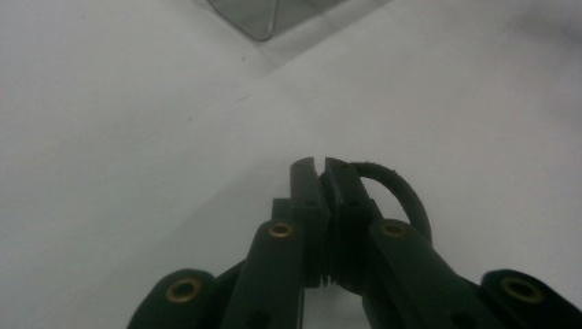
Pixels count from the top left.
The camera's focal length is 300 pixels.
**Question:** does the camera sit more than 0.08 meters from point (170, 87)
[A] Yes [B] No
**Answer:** A

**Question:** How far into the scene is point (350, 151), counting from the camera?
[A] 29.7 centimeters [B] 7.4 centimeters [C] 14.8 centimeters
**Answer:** C

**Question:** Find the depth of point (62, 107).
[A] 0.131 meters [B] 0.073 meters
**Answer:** A

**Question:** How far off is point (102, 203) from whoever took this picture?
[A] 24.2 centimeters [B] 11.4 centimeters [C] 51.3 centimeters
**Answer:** B

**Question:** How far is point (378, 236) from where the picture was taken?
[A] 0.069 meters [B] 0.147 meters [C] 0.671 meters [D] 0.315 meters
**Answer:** A

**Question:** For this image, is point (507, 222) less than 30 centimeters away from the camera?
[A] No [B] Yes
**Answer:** B

